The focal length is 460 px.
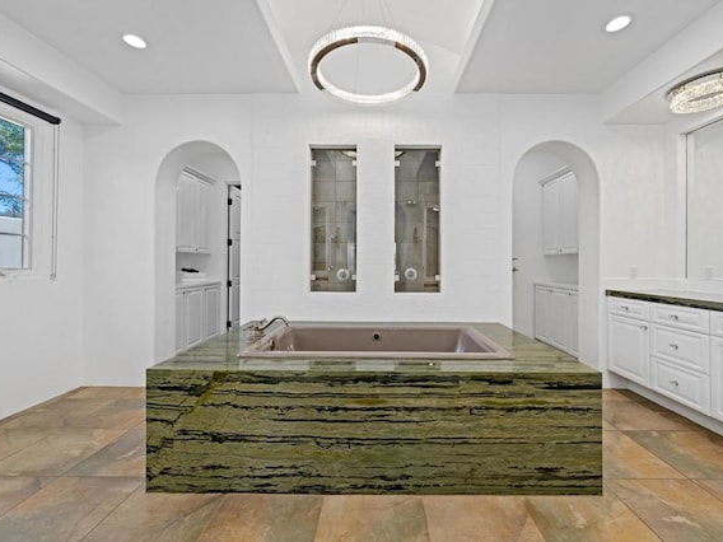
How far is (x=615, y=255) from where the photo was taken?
3.83 meters

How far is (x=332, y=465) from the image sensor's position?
2064mm

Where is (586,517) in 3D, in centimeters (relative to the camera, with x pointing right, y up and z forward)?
(92, -100, 186)

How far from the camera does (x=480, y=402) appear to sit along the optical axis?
6.64ft

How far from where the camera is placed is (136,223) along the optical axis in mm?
3953

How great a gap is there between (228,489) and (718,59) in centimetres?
352

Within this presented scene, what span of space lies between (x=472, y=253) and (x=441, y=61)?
1.64m

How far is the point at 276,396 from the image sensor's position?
6.81 ft

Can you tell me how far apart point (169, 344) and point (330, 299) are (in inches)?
60.0

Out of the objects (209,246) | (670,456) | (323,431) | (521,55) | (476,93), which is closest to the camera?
(323,431)

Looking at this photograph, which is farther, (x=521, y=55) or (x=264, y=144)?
(x=264, y=144)

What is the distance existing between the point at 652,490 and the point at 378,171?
287 cm

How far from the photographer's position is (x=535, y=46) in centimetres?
305

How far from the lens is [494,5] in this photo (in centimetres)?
260

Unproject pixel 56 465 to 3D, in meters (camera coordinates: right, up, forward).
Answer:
(-1.58, -1.00, 2.43)

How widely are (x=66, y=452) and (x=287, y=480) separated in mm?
1400

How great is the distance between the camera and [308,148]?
155 inches

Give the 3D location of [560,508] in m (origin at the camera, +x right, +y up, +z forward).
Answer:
(0.84, -1.00, 1.92)

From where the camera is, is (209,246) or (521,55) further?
(209,246)

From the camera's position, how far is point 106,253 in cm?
398

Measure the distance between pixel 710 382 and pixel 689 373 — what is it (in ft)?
0.59

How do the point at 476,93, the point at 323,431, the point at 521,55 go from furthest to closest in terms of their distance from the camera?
the point at 476,93 > the point at 521,55 > the point at 323,431

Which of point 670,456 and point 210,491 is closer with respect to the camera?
point 210,491
